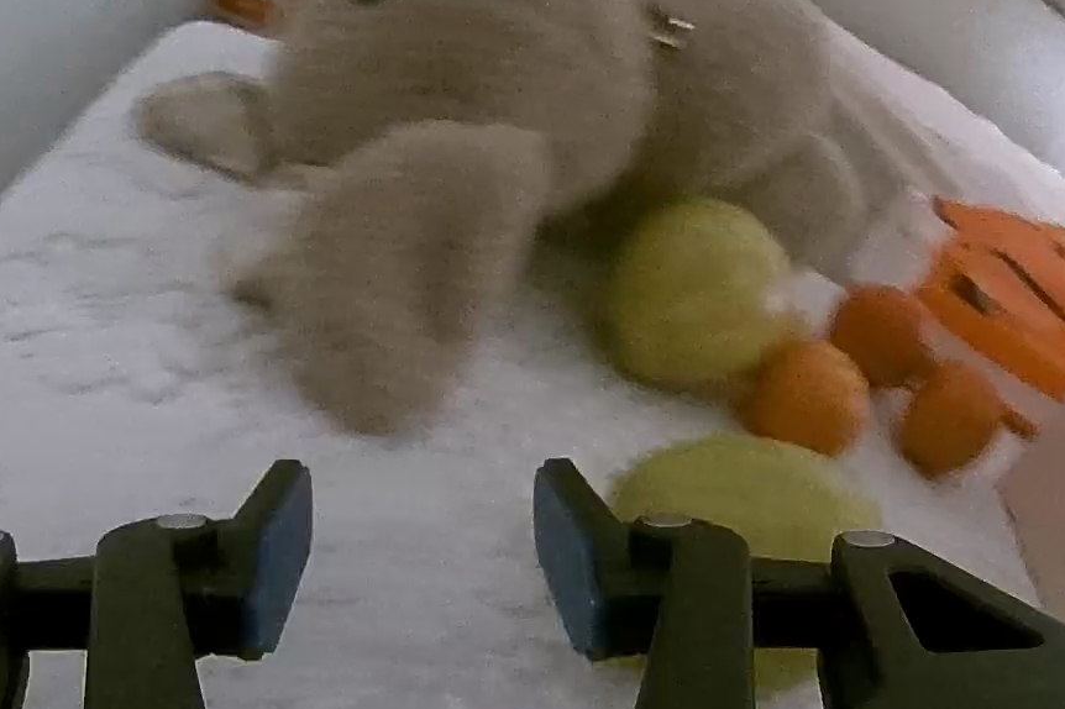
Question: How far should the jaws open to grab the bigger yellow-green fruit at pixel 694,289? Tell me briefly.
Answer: Roughly 6.3 cm.

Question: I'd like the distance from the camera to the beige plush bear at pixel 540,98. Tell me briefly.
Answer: 24.4 cm.

